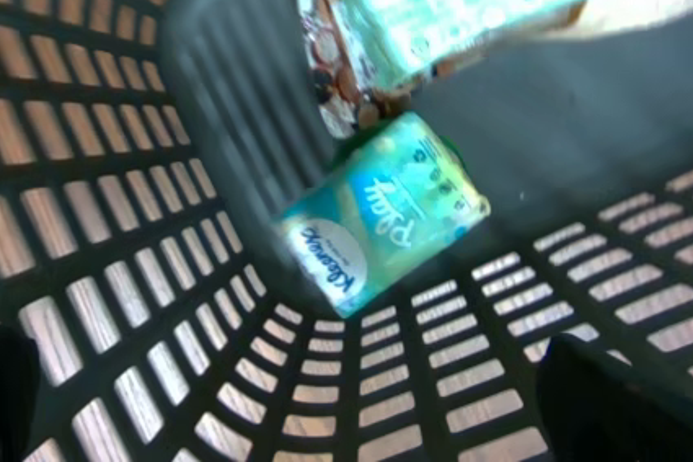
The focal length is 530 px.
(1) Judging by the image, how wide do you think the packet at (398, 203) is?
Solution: 0.049 meters
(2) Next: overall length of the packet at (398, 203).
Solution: 0.076 meters
